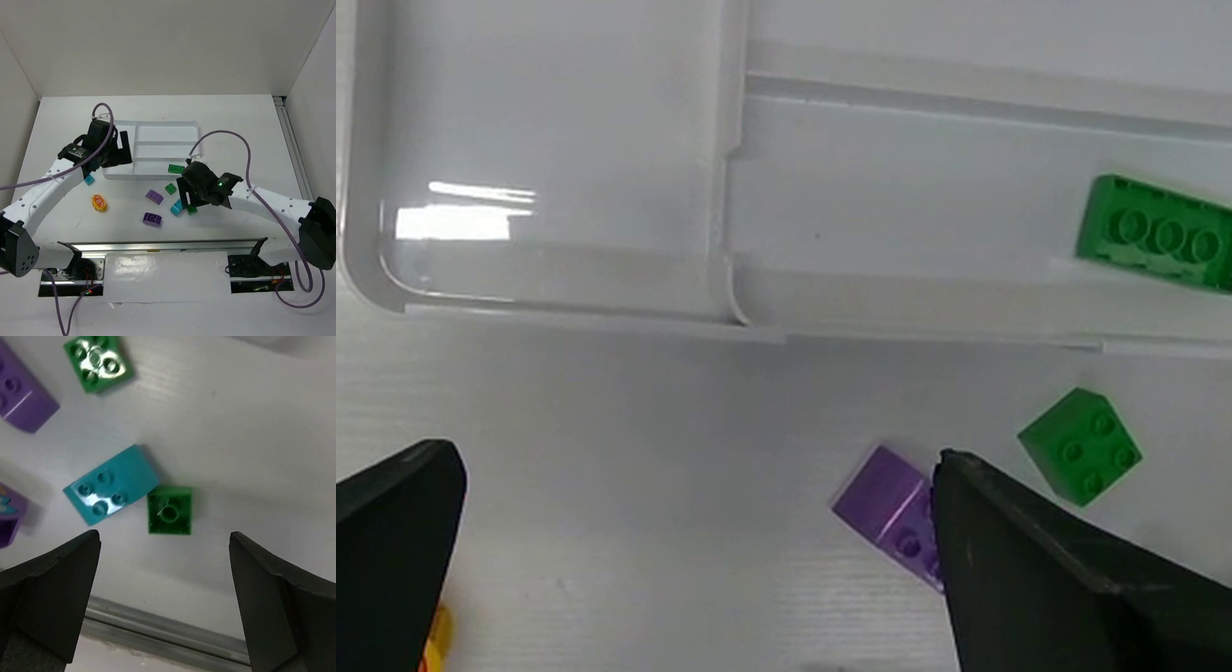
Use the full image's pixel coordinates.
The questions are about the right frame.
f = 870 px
Considering the green brick at (1162,236) and the white tray at (547,94), the one nearest the gripper tips turns out to be the white tray.
